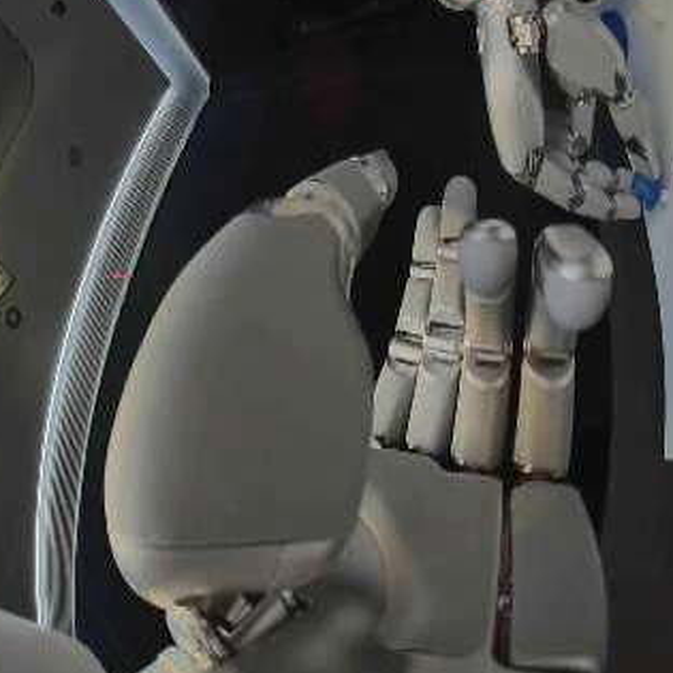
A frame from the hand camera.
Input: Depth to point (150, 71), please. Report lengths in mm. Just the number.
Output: 939
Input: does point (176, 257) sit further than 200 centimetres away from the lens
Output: no
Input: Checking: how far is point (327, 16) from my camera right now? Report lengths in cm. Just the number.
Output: 106.8
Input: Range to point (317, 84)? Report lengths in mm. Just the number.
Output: 882
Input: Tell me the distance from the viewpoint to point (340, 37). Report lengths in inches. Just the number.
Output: 36.5
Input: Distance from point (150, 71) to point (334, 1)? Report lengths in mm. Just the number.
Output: 942
